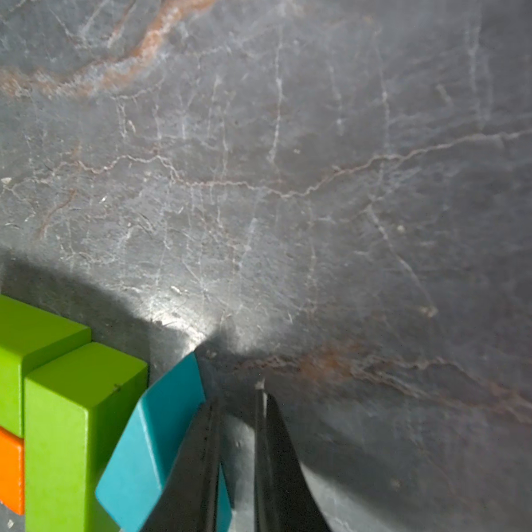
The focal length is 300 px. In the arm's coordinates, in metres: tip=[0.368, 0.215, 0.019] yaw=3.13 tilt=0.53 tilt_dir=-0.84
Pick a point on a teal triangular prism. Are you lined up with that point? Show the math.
Teal triangular prism: at (148, 442)
Going straight down, the gripper lands at: (253, 413)
Offset right in the image ≈ -0.021 m
Offset up in the image ≈ 0.004 m
Image right, in the arm's axes = (cos(yaw), sin(yaw)) = (cos(3.13), sin(3.13)) = (-1.000, 0.012)
Image up, in the arm's axes = (-sin(yaw), cos(yaw)) = (-0.012, -1.000)
Move = offset right · image right + offset up · image up = -0.021 · (-1.000, 0.012) + 0.004 · (-0.012, -1.000) = (0.021, -0.004) m
Goal = tip + move = (0.368, 0.215) + (0.021, -0.004) = (0.389, 0.211) m
Length of the move = √(0.021² + (-0.004)²) = 0.021 m
Lined up (within 0.02 m)? 0.021 ≥ 0.02, so no
